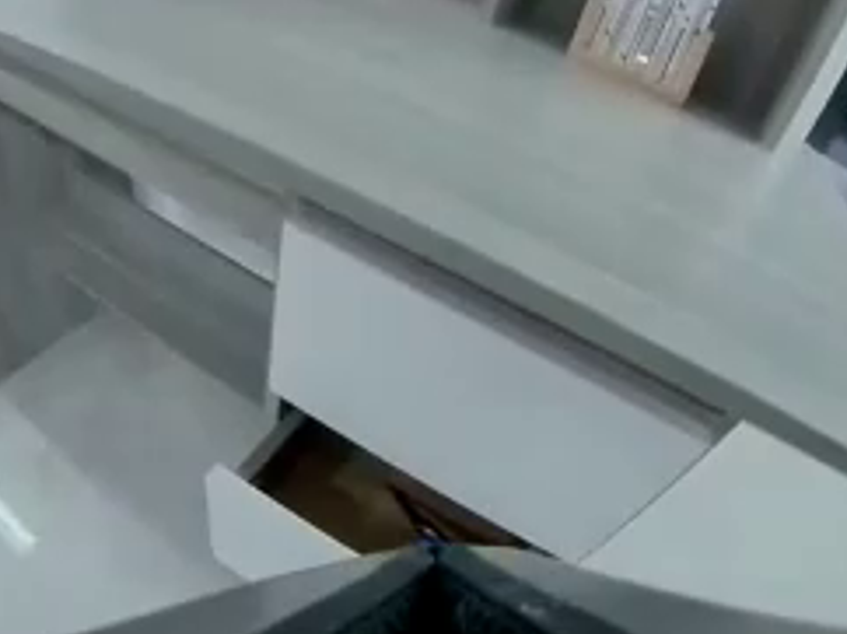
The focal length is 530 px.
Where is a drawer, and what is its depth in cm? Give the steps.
Location: (484, 404)
Edge pixels: (277, 292), (656, 496)
Apparent size = sqrt((656 - 277)**2 + (496 - 292)**2) = 430 px
Real size ~ 19.7 cm
Depth = focal length * real size / apparent size = 530 * 19.7 / 430 = 24.3 cm
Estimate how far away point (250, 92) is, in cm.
20.3
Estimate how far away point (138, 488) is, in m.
0.742
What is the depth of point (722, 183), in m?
0.268
